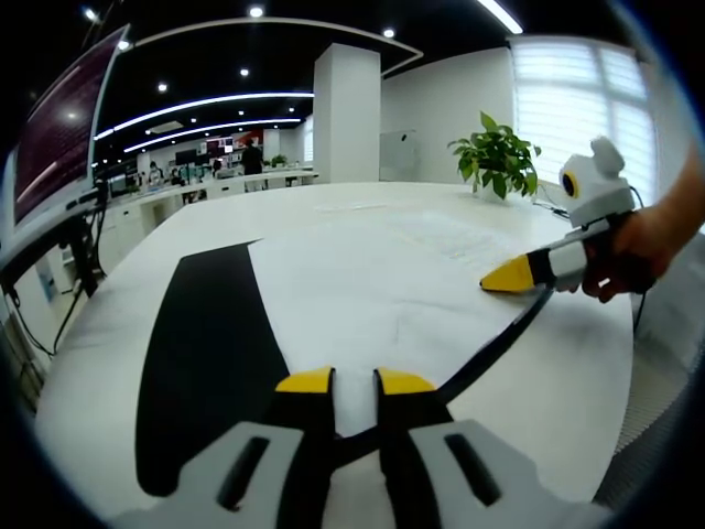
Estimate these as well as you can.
Query: If I'm looking through this camera, how far away is the potted plant at pixel column 496, row 153? Round it.
Result: 69 cm.
Query: i need the depth for the paper at pixel column 364, row 285
Round it.
Result: 20 cm.
Query: distance from camera to the spot at pixel column 331, row 204? Round it.
Result: 58 cm.
Query: If you measured straight from the potted plant at pixel column 496, row 153 to the paper at pixel column 364, row 285 with a ruler, what would you get? Round it.
Result: 85 cm.
Query: How much extra distance from the camera does the spot at pixel column 275, row 111 have compared with the spot at pixel column 479, row 316? Round it.
Result: 521 cm.
